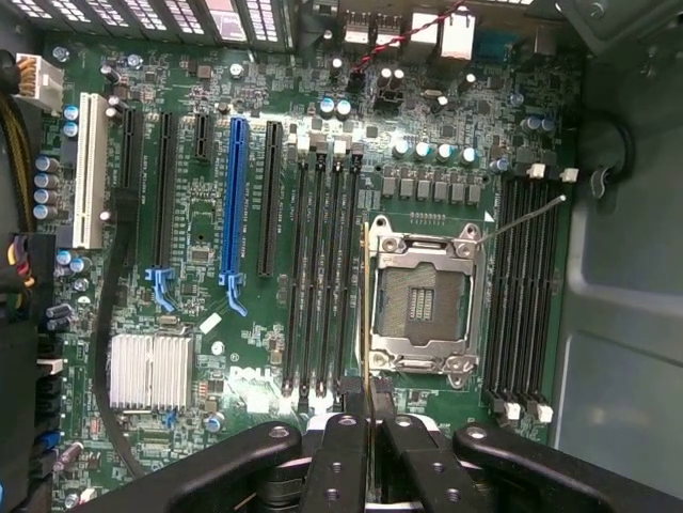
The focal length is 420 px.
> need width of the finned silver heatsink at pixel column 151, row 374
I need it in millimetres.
about 45mm
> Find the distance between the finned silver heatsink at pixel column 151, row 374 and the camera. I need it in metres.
about 0.245m
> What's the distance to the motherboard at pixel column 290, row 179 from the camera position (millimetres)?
about 252mm
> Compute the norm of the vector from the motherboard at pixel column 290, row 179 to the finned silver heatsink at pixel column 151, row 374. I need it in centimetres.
about 14.2cm
